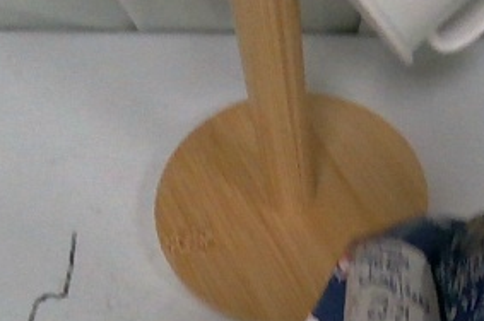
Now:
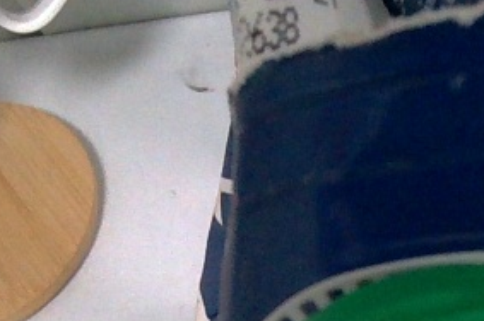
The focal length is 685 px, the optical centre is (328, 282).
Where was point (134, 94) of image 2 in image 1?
[453, 109]
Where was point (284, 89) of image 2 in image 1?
moved
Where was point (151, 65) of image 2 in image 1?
[468, 82]
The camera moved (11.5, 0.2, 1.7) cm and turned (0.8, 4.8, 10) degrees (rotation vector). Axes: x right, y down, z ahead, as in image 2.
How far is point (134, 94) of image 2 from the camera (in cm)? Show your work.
Match in image 1: (453, 109)
Lens distortion: small
Without the rotation = (453, 109) rotated by (-0.8, -4.8, -10) degrees = (364, 107)
Shift in x = 364 - 134 = 230 px
Pixels from centre = 364 - 328 = 36 px
Depth = (focal length * move right - pixels from centre * move ahead) / shift = (685 * 11.5 - 36 * 1.7) / 230 = (7877.5 - 61.2) / 230 = 7816.3 / 230 = 34.0 cm
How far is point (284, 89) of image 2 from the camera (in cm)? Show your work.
Match in image 1: it moved, so can't triangulate
Depth by eye ≈ 6.7 cm
